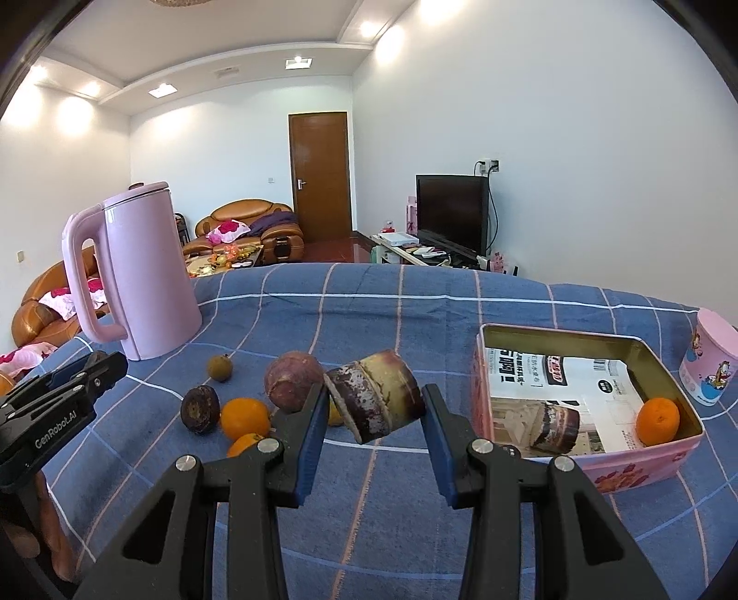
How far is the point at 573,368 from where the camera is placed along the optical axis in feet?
0.776

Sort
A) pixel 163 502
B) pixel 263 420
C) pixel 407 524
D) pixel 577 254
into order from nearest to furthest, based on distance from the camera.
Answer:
pixel 163 502 < pixel 407 524 < pixel 263 420 < pixel 577 254

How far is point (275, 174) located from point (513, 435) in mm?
4331

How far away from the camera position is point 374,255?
8.734ft

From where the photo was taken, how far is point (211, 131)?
2.971 m

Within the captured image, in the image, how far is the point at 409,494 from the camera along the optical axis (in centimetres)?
15.3

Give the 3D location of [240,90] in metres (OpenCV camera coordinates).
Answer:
(-1.954, -3.367, 2.838)

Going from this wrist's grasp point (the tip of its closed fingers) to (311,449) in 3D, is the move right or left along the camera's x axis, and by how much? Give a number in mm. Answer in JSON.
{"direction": "left", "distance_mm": 21}

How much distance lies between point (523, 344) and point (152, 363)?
42.8 centimetres

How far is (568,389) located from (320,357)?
25.4 centimetres

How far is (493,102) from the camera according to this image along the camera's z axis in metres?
1.169

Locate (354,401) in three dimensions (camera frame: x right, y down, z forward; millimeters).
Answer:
(-6, 30, 99)

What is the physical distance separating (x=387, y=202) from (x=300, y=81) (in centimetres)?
261.5

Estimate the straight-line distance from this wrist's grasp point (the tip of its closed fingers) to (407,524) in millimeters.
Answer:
87

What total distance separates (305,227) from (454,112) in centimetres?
301.1

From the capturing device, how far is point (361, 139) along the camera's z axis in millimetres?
3395

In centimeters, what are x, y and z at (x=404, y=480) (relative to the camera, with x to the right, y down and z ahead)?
(2.1, 10.6, 16.3)

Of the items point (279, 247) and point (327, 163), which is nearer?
point (279, 247)

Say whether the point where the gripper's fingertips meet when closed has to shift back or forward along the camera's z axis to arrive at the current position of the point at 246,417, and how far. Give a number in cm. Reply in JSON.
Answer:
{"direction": "forward", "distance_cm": 5.2}

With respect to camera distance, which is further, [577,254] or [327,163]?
[327,163]

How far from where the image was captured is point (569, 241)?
101.9 centimetres

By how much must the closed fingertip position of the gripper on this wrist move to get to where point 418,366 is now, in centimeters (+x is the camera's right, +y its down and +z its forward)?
(4.4, 1.0, 14.2)

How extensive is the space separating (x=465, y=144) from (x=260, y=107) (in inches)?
132.18

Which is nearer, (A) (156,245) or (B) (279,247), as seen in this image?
(A) (156,245)

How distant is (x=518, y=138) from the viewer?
1.114 meters

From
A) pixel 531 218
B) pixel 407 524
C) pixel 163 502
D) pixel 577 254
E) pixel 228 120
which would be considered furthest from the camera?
pixel 228 120

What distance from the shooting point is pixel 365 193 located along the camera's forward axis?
3621 millimetres
